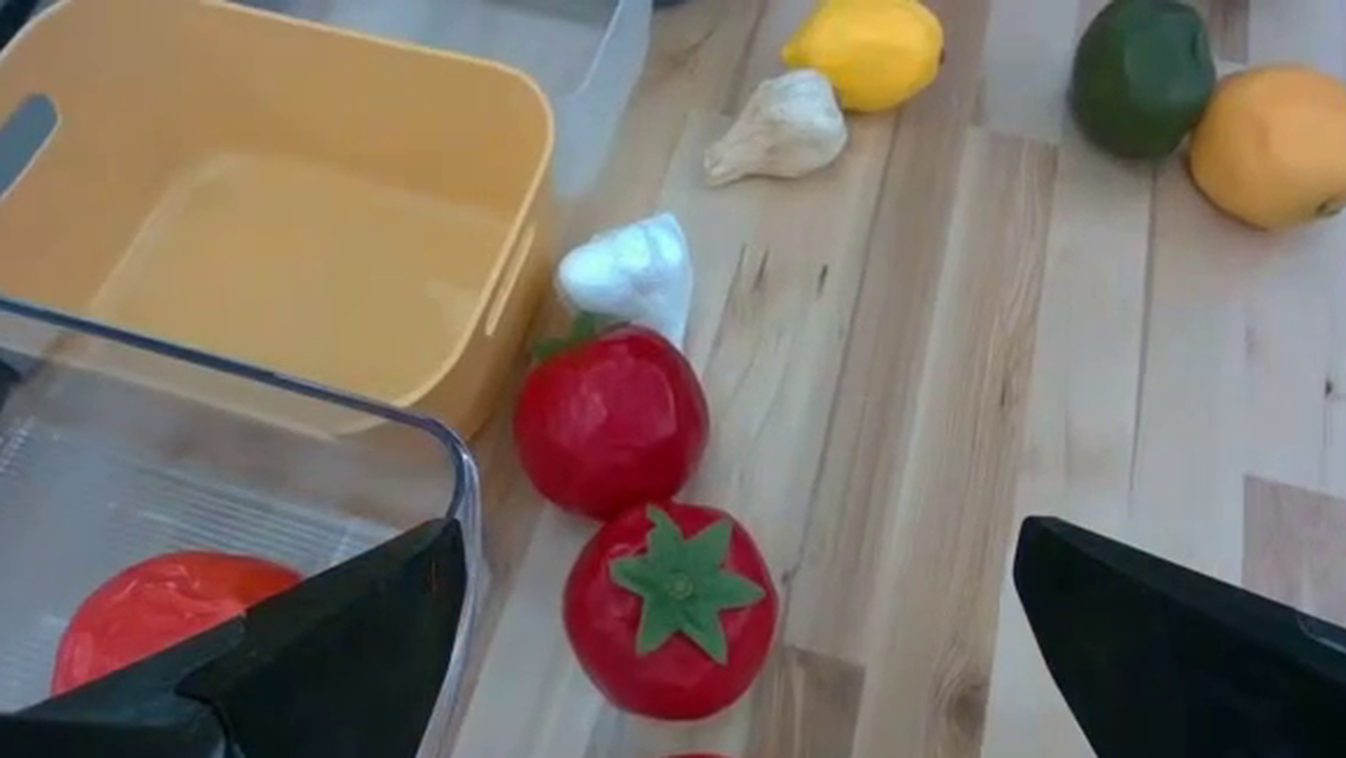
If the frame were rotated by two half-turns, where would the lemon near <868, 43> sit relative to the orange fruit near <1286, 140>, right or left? Left
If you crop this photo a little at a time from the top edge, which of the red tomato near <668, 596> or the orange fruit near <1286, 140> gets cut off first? The orange fruit
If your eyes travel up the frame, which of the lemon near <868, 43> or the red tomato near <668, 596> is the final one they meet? The lemon
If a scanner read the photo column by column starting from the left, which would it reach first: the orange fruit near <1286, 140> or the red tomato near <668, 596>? The red tomato
